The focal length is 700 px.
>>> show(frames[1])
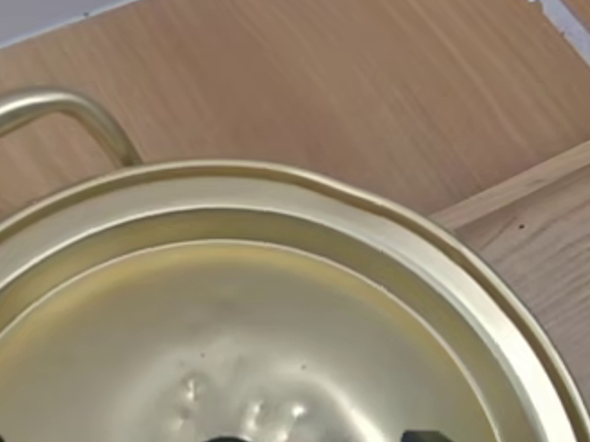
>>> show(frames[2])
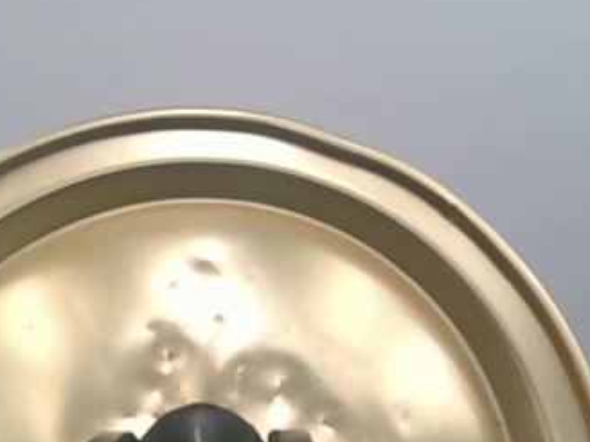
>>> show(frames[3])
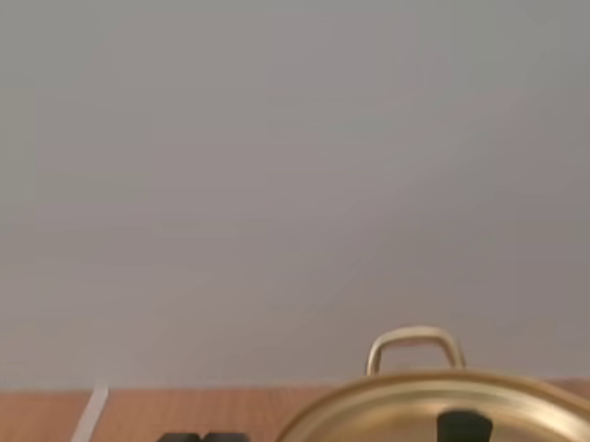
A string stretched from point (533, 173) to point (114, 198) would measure 26.8 cm.
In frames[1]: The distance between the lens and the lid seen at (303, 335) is 16.2 cm.
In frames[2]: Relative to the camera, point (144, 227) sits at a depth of 15.5 cm.
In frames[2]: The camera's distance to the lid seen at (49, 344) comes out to 14.4 cm.
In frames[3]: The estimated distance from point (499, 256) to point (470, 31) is 14.6 cm.
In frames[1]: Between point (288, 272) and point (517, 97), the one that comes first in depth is point (288, 272).
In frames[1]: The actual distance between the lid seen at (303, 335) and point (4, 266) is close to 7.0 cm.
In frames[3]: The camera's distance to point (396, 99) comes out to 43.2 cm.
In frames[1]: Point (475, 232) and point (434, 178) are 3.4 cm apart.
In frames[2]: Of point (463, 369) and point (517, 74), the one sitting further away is point (517, 74).
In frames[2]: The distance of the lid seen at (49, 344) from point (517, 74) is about 29.6 cm.
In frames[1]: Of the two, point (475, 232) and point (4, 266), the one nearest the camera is point (4, 266).
